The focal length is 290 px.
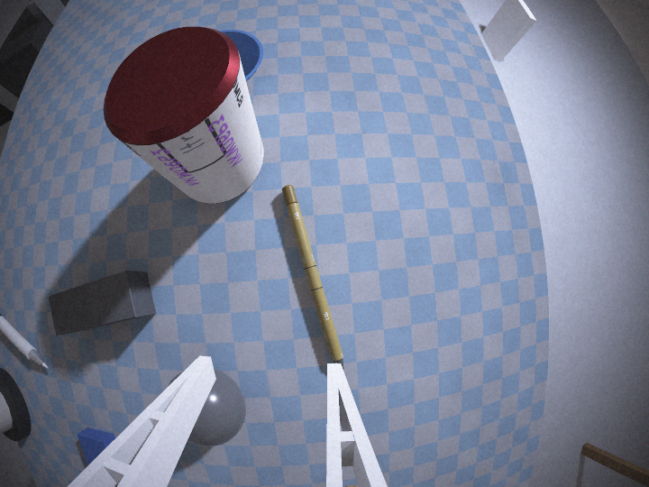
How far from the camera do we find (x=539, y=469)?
937 mm

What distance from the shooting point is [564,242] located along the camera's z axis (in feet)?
3.60

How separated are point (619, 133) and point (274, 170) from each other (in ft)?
8.79

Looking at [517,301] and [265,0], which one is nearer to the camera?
[517,301]

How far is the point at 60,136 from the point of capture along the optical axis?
20.4 cm

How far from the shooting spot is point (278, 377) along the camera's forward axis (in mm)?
196

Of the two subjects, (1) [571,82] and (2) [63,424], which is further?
(1) [571,82]

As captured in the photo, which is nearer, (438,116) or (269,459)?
(269,459)

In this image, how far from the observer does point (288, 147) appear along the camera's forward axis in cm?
21.9

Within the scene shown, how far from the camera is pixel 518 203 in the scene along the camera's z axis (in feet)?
0.76

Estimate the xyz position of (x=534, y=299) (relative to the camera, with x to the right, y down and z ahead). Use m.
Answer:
(0.197, 0.053, 0.220)

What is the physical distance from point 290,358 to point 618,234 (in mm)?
2112

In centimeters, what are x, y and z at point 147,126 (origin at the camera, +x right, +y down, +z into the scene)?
(-7.5, -5.0, 10.1)

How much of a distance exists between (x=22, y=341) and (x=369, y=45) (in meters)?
0.46

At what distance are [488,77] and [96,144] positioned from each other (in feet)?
1.35

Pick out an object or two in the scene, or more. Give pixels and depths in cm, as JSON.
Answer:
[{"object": "pen", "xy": [313, 275], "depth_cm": 19.9}, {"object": "ball", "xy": [219, 413], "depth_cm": 14.3}, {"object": "marker", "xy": [20, 342], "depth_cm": 16.2}, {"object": "block", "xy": [102, 302], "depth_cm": 16.2}, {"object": "can", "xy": [188, 113], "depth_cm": 10.3}]

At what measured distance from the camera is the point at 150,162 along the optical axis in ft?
0.42

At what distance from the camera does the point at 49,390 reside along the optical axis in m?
0.17
